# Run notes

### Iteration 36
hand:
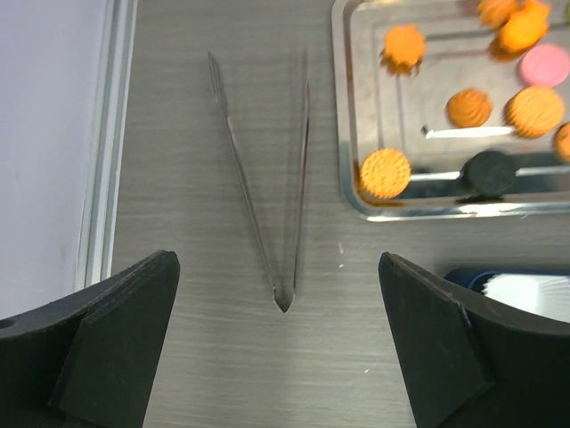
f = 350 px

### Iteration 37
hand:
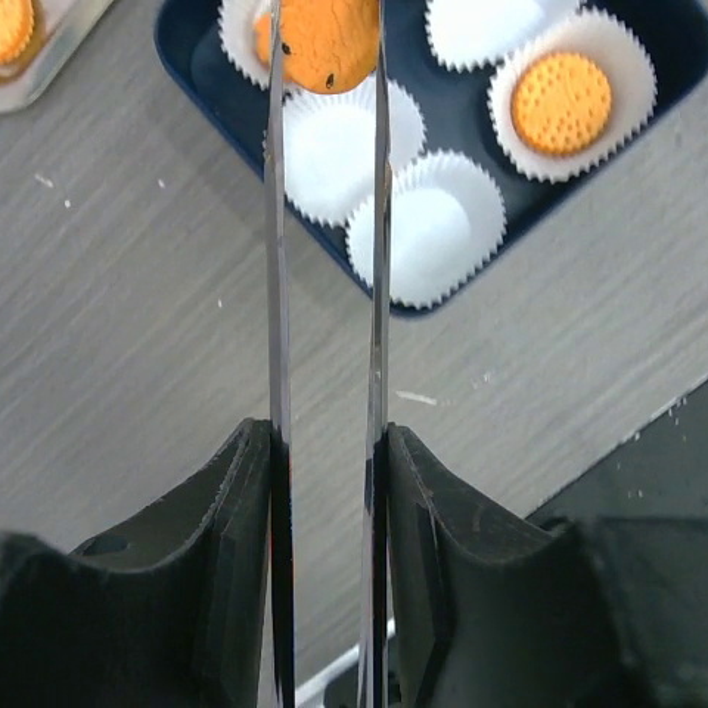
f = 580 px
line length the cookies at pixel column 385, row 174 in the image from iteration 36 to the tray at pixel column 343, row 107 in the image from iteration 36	83 millimetres.
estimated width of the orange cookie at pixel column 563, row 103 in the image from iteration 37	49 millimetres.
